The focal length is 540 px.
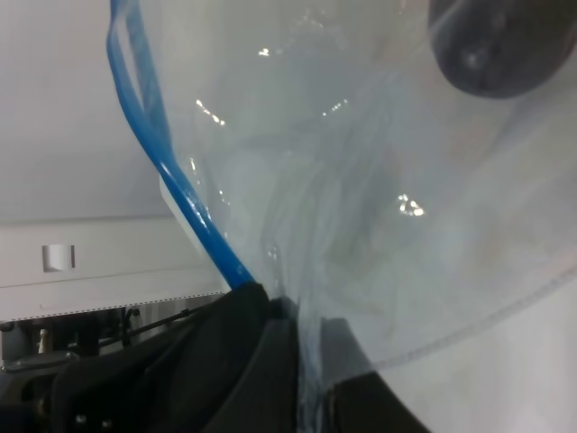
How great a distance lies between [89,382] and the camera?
10.3cm

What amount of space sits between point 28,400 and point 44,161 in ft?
2.800

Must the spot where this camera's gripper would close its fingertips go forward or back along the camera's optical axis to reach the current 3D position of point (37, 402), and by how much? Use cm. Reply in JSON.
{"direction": "back", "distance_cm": 3.3}

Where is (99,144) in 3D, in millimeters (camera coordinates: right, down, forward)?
(-292, -117, 853)

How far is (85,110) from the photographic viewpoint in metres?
0.778

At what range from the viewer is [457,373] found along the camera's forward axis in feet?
0.957

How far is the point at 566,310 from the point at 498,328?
0.036 meters

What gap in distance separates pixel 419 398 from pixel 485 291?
3.24 inches

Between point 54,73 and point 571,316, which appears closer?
point 571,316

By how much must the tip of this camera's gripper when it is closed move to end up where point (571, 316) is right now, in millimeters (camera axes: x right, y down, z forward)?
(117, 11, 116)

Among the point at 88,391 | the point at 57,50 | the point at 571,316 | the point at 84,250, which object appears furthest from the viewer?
the point at 84,250

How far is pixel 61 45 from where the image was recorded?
674 mm

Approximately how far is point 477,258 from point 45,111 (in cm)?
67.9

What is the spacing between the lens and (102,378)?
10.9 cm

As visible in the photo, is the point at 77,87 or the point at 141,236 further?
the point at 141,236

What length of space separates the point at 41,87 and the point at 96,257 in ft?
2.352

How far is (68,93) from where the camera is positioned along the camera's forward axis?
0.744 metres

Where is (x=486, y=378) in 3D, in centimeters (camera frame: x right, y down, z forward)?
(10.1, 8.0, 27.8)

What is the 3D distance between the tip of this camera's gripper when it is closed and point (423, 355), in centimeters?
20.7

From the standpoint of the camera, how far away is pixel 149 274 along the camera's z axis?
1388mm

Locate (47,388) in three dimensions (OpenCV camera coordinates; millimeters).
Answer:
(-40, 28, 92)

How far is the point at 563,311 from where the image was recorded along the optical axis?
0.240 m

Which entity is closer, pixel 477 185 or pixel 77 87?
pixel 477 185

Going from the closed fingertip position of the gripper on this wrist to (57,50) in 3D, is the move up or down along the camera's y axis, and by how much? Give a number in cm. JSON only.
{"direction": "up", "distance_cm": 24.1}

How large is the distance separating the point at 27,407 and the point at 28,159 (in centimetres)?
85.3

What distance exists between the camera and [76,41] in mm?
671

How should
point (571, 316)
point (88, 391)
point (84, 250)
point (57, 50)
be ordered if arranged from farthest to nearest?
point (84, 250) → point (57, 50) → point (571, 316) → point (88, 391)
